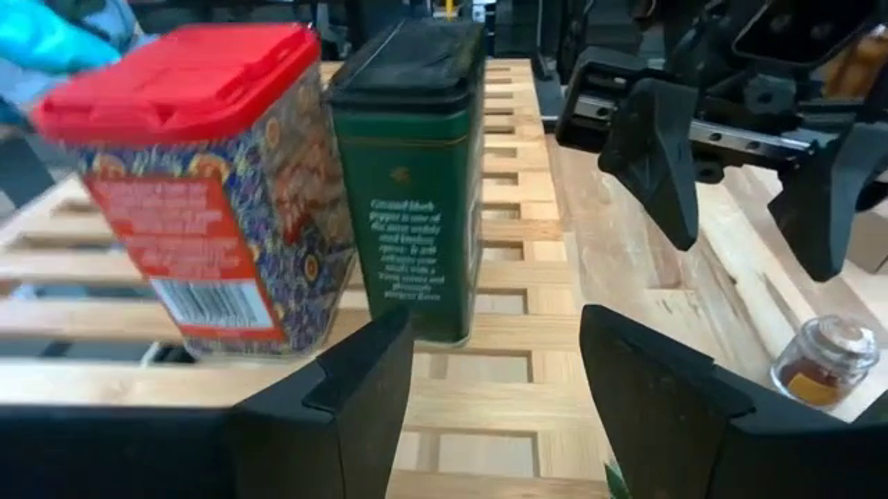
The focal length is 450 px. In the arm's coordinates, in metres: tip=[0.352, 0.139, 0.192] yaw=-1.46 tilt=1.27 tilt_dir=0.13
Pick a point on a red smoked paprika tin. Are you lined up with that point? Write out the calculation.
Red smoked paprika tin: pixel (192, 125)
Going straight down, the gripper lands at: (491, 403)
Offset right in the picture ≈ -0.060 m
Offset up in the picture ≈ 0.014 m
Picture right, in the arm's axes = (cos(yaw), sin(yaw)) = (cos(-1.46), sin(-1.46)) = (0.111, -0.994)
Picture up, in the arm's axes = (-sin(yaw), cos(yaw)) = (0.994, 0.111)
Move = offset right * picture right + offset up * picture up = -0.060 * (0.111, -0.994) + 0.014 * (0.994, 0.111) = (0.007, 0.061) m
New position = tip + move = (0.352, 0.139) + (0.007, 0.061) = (0.359, 0.200) m
Length of the move = sqrt(0.007^2 + 0.061^2) = 0.061 m
Lined up (within 0.02 m)? 0.061 >= 0.02, so no
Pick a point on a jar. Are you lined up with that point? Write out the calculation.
Jar: pixel (824, 362)
Going straight down, the gripper lands at: (491, 403)
Offset right in the picture ≈ 0.215 m
Offset up in the picture ≈ 0.106 m
Picture right, in the arm's axes = (cos(yaw), sin(yaw)) = (cos(-1.46), sin(-1.46)) = (0.111, -0.994)
Picture up, in the arm's axes = (-sin(yaw), cos(yaw)) = (0.994, 0.111)
Move = offset right * picture right + offset up * picture up = 0.215 * (0.111, -0.994) + 0.106 * (0.994, 0.111) = (0.129, -0.202) m
New position = tip + move = (0.352, 0.139) + (0.129, -0.202) = (0.481, -0.063) m
Length of the move = sqrt(0.129^2 + (-0.202)^2) = 0.240 m
Lined up (within 0.02 m)? 0.240 >= 0.02, so no
